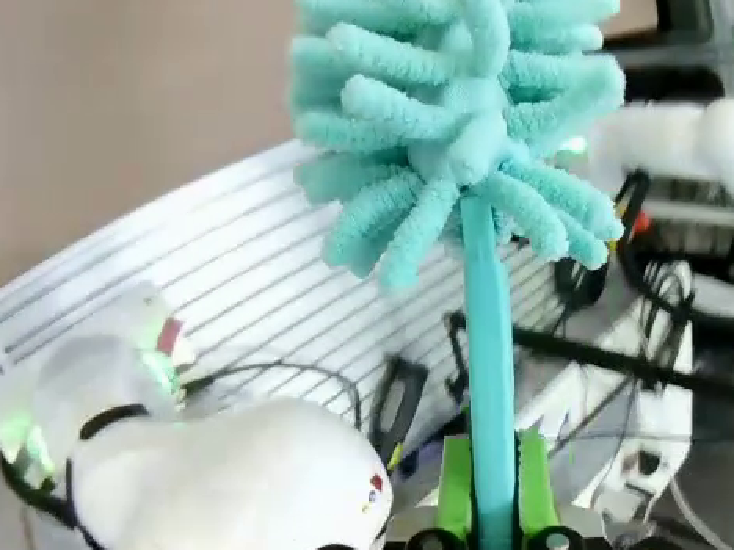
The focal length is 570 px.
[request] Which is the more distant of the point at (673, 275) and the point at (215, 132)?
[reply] point at (673, 275)
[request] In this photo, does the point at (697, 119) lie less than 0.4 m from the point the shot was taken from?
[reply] No
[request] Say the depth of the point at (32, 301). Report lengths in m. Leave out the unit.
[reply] 0.507
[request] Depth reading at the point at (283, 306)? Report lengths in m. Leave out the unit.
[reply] 0.679
